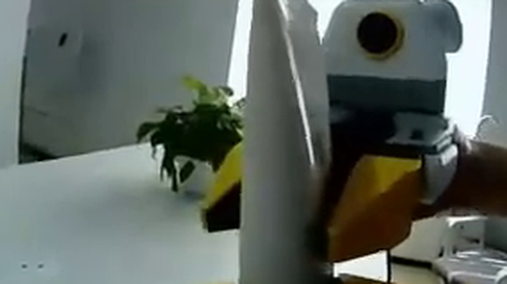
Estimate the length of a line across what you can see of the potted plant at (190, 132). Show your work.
True size ≈ 33.0 cm
Endpoints: (160, 166), (230, 90)
Size in pixels = √((230 - 160)² + (166 - 90)²) = 103 px
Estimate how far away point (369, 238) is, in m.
0.100
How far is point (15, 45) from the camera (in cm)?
247.6
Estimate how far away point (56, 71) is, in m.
3.122
